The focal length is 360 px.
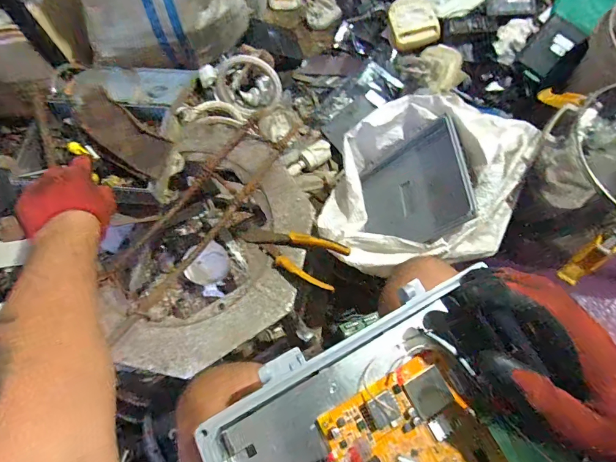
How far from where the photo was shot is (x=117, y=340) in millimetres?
488

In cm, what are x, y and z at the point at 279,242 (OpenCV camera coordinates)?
(-4.4, 1.5, 53.9)

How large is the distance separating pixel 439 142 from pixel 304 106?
0.52m

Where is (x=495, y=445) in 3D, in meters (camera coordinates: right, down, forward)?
(0.154, 0.175, 0.298)

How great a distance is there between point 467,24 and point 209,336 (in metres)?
0.99

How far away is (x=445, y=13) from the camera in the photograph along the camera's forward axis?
3.286ft

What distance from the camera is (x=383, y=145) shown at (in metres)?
0.73

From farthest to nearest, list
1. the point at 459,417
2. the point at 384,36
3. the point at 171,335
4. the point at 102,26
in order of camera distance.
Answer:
the point at 384,36, the point at 102,26, the point at 171,335, the point at 459,417

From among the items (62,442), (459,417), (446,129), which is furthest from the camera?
(446,129)

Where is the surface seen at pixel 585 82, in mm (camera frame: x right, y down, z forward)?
(642, -345, 806)

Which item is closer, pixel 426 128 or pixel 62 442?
pixel 62 442

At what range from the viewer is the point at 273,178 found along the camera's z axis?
0.58m

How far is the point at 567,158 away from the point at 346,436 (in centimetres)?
59.2

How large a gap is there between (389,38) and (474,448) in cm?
97.4

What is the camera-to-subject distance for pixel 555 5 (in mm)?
919

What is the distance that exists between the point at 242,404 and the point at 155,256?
0.70 metres

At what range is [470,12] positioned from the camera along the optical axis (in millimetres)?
933

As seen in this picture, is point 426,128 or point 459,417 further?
point 426,128

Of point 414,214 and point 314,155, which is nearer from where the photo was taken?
point 414,214

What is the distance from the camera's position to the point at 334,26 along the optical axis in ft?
3.66

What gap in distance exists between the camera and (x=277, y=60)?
109.3 centimetres

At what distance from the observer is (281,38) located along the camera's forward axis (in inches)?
42.35

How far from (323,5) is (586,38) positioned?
0.74 m
